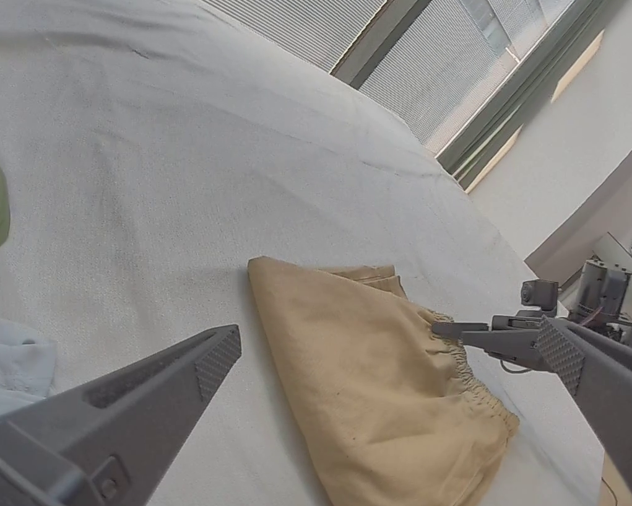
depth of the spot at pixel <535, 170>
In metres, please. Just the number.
1.659

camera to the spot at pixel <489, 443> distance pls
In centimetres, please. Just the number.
25.2

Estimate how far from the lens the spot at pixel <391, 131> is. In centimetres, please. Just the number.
113.1

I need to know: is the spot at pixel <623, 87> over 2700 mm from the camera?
No

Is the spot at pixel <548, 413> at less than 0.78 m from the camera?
Yes

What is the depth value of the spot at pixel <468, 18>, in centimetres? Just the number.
117.5

